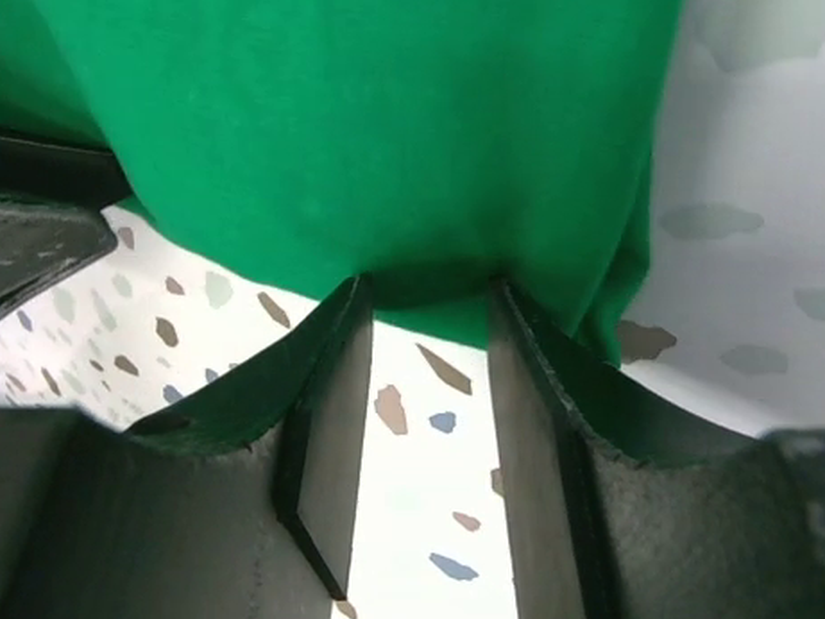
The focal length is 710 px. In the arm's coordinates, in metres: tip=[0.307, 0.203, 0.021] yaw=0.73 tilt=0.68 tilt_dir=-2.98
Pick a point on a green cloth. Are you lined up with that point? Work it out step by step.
Green cloth: at (358, 9)
Going straight down, the gripper lands at: (428, 294)
Offset right in the image ≈ -0.010 m
Offset up in the image ≈ 0.060 m
Image right, in the arm's axes = (cos(yaw), sin(yaw)) = (cos(0.73), sin(0.73)) = (0.745, 0.667)
Image up, in the arm's axes = (-sin(yaw), cos(yaw)) = (-0.667, 0.745)
Move = offset right × image right + offset up × image up = -0.010 × (0.745, 0.667) + 0.060 × (-0.667, 0.745) = (-0.047, 0.038) m
Target = tip + move = (0.307, 0.203) + (-0.047, 0.038) = (0.260, 0.241) m
Length of the move = √((-0.047)² + 0.038²) = 0.060 m
Lined up (within 0.02 m)? 0.060 ≥ 0.02, so no
